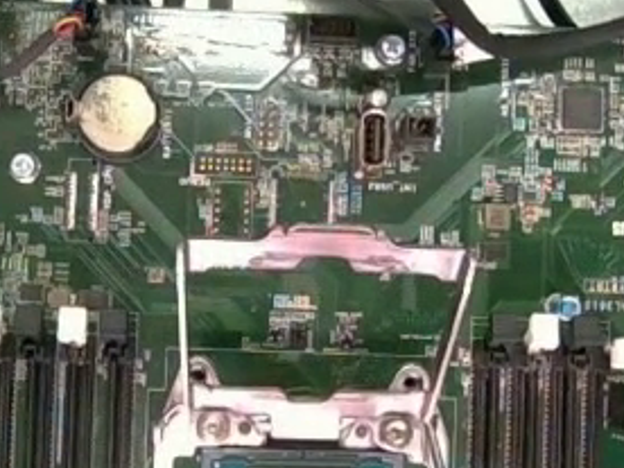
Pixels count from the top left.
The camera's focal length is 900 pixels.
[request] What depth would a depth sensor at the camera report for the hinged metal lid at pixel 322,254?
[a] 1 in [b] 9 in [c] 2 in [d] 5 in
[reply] [b] 9 in
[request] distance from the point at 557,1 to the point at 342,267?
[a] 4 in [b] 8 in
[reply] [a] 4 in
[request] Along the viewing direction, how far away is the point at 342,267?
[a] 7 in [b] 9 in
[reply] [b] 9 in
